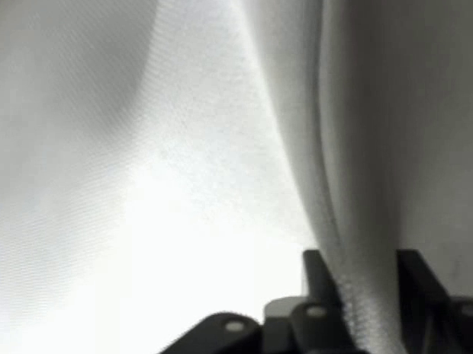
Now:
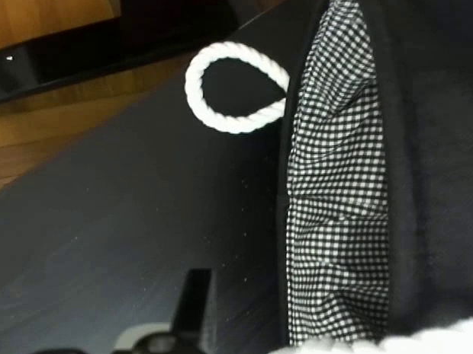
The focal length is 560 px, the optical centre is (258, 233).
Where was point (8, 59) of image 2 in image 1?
out of view
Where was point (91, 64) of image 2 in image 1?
out of view
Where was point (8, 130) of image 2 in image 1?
out of view
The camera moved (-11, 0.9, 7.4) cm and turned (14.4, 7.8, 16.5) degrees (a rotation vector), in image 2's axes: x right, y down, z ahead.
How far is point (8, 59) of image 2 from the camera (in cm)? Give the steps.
Same point in image 1: out of view, so can't triangulate
Estimated depth: about 82.1 cm
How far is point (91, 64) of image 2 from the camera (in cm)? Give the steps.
Same point in image 1: out of view, so can't triangulate
Estimated depth: about 84.2 cm
